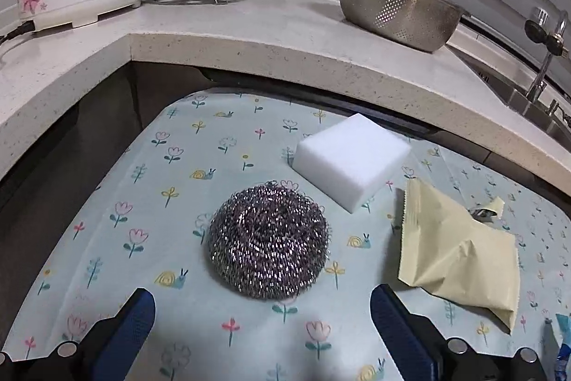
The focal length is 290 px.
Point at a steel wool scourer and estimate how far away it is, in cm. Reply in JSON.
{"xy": [269, 247], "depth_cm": 15.7}
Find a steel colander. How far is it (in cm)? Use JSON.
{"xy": [399, 11], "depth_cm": 34.2}
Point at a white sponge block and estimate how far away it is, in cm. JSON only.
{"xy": [352, 160], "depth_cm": 21.9}
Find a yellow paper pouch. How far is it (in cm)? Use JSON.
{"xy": [460, 254], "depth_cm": 16.2}
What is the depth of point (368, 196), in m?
0.225
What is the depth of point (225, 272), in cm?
15.9
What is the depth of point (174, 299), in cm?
16.3
